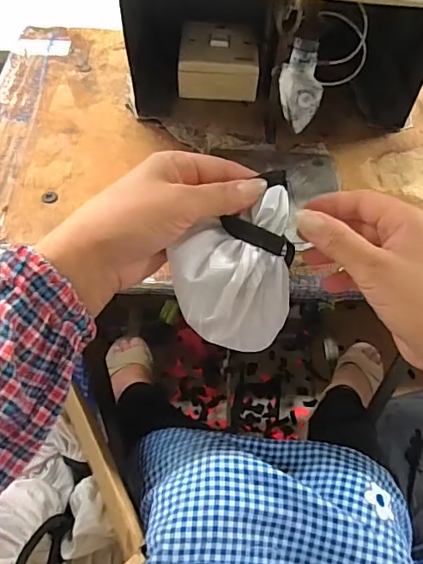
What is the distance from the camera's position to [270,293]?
333mm

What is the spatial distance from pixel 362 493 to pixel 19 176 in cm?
44.6

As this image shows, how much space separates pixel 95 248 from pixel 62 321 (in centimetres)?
4.4

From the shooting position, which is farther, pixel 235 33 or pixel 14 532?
pixel 14 532

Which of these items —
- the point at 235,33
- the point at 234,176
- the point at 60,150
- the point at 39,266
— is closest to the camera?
the point at 39,266

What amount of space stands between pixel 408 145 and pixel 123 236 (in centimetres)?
38.1

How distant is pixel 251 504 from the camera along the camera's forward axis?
445 millimetres

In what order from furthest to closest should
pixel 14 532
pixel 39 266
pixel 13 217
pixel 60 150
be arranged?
1. pixel 14 532
2. pixel 60 150
3. pixel 13 217
4. pixel 39 266

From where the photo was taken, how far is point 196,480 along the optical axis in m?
0.461

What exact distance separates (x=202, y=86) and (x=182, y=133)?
65 millimetres

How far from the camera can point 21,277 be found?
26.5cm

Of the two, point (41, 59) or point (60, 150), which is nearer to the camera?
point (60, 150)

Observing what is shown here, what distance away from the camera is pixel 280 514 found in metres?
0.445

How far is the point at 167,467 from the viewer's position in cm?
50.5

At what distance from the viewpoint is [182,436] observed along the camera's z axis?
547 millimetres

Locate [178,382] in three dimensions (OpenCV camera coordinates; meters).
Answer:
(-0.078, 0.238, 1.158)

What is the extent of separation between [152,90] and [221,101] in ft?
0.256

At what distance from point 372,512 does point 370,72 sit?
485mm

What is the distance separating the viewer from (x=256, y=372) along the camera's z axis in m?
1.193

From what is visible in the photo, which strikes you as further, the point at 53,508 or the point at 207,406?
the point at 207,406

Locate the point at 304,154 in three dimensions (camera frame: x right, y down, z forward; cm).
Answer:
(9.7, -13.4, 50.4)

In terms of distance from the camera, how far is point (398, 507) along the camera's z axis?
488 millimetres

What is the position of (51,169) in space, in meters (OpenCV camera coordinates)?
(-0.153, -0.108, 0.476)
